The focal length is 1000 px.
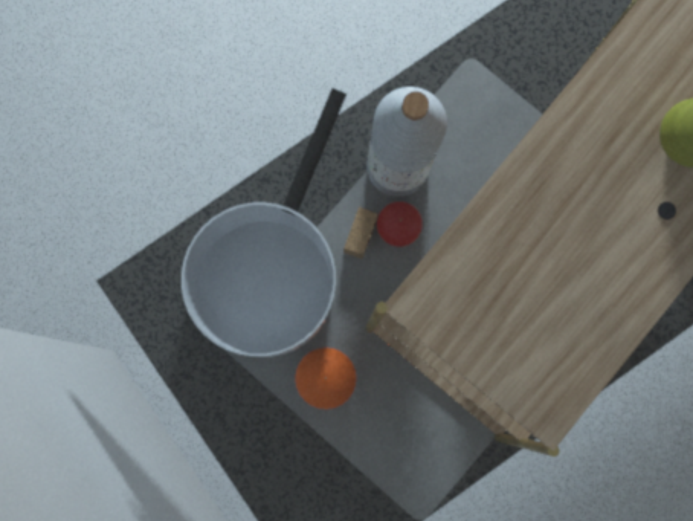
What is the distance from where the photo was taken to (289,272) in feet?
4.619

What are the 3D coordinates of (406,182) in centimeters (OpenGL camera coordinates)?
(8.0, 10.4, -133.6)

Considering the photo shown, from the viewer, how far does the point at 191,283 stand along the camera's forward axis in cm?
135.3

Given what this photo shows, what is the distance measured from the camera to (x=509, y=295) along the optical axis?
1.064 m

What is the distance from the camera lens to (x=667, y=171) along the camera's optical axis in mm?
1084

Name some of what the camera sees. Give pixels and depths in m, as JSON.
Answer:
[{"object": "bottle", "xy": [405, 141], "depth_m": 1.175}, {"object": "pot", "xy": [264, 266], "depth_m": 1.409}, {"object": "box", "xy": [361, 232], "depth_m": 1.380}]

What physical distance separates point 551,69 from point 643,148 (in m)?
0.402

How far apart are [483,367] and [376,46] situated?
123.9 cm

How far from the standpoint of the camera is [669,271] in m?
1.070

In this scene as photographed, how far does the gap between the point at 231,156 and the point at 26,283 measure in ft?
1.643

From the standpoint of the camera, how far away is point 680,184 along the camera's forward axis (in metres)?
1.083

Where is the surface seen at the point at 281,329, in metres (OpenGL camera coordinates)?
(-0.091, -0.096, -1.397)

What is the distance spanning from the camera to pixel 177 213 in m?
2.097

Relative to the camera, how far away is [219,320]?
139.8 centimetres

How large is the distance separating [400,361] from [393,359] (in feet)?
0.035
